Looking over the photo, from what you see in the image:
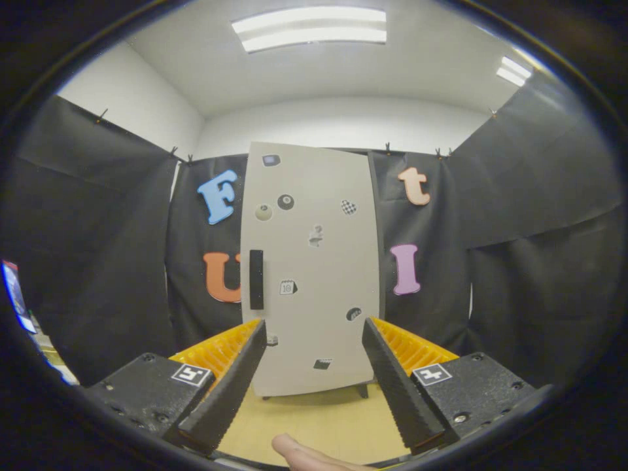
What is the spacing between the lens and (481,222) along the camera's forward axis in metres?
0.895

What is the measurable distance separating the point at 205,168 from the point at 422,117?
1796mm

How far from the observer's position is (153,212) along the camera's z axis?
914mm

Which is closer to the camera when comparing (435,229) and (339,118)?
(435,229)

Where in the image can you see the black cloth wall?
(93, 261)

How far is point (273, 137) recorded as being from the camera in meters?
1.463

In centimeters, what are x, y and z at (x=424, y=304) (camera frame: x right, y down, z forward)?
(65.5, 46.3, 105.3)

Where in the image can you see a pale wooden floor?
(310, 419)

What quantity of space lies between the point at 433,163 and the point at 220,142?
5.601 feet

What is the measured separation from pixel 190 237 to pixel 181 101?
5.420 feet

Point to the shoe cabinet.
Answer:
[310, 261]

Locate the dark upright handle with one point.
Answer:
(255, 280)

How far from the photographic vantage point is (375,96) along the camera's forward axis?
147.1 cm

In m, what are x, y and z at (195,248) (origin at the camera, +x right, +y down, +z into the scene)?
(-0.653, 0.080, 1.036)

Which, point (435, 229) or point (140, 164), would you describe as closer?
point (140, 164)

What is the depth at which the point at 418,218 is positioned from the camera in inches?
45.06

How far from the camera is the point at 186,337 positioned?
2.911 ft

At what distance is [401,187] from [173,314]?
5.268ft

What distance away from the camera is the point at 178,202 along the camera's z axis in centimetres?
105.6

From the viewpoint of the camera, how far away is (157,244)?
931mm

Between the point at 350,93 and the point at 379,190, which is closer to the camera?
the point at 379,190
